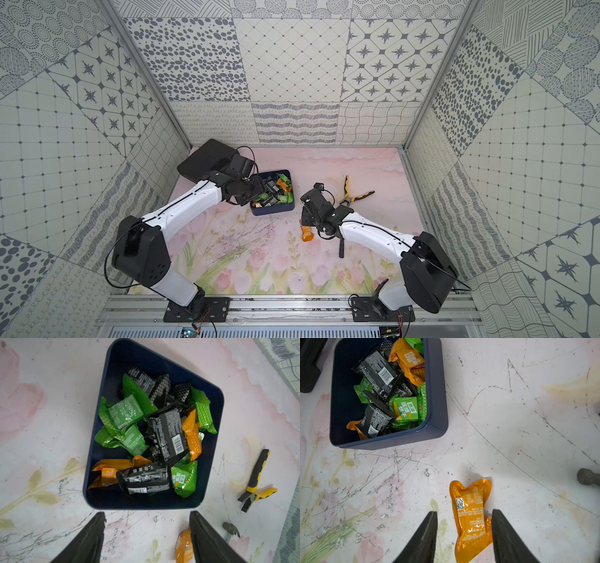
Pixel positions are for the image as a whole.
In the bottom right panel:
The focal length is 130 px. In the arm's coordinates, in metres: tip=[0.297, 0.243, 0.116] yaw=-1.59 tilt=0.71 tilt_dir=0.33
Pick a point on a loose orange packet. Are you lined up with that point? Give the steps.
Loose orange packet: pixel (470, 511)
Going straight down, the gripper lands at: (481, 497)
Gap right in the image: about -0.014 m
Gap up in the image: about -0.014 m
Image right, in the arm's axes = (cos(yaw), sin(yaw)) = (cos(-1.59), sin(-1.59)) = (-0.019, -1.000)
Image up, in the arm's axes = (-sin(yaw), cos(yaw)) = (1.000, -0.019)
Move = gap right * image right + gap up * image up = -0.014 * (-0.019, -1.000) + (-0.014) * (1.000, -0.019) = (-0.014, 0.014) m
New position = tip + move = (0.297, 0.243) + (-0.014, 0.014) = (0.283, 0.257) m
Length of the move = sqrt((-0.014)^2 + 0.014^2) = 0.01980 m
Lined up (within 0.02 m)? 0.01980 < 0.02, so yes
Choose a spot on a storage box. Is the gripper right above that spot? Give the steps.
Storage box: pixel (436, 398)
Going straight down, the gripper lands at: (481, 497)
Gap right in the image: about -0.057 m
Gap up in the image: about 0.127 m
Image right, in the arm's axes = (cos(yaw), sin(yaw)) = (cos(-1.59), sin(-1.59)) = (-0.019, -1.000)
Image up, in the arm's axes = (-sin(yaw), cos(yaw)) = (1.000, -0.019)
Move = gap right * image right + gap up * image up = -0.057 * (-0.019, -1.000) + 0.127 * (1.000, -0.019) = (0.128, 0.055) m
New position = tip + move = (0.297, 0.243) + (0.128, 0.055) = (0.425, 0.298) m
Length of the move = sqrt(0.128^2 + 0.055^2) = 0.139 m
Lined up (within 0.02 m)? 0.139 >= 0.02, so no
